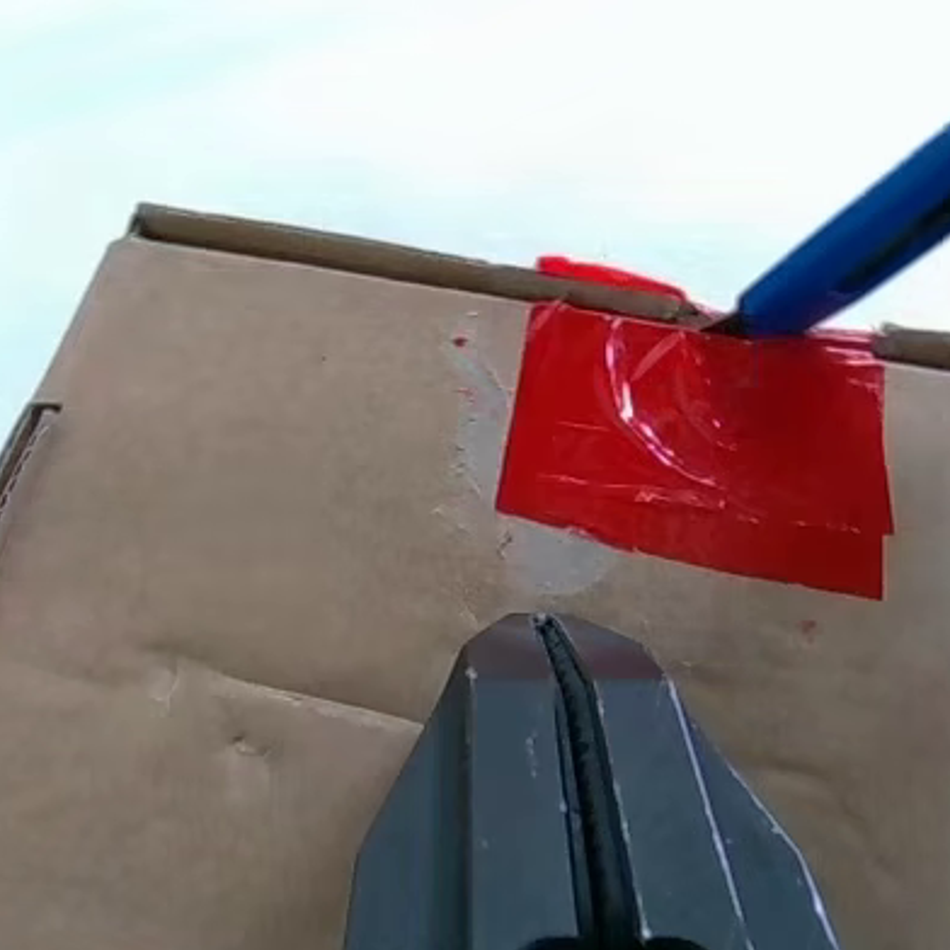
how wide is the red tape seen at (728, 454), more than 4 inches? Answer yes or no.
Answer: No.
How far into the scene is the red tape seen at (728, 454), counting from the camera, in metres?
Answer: The red tape seen at (728, 454) sits about 0.120 metres away.
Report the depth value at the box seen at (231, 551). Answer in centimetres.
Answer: 11.0 centimetres, roughly.
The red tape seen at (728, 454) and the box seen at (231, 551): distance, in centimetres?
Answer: I'd say 6.2 centimetres.
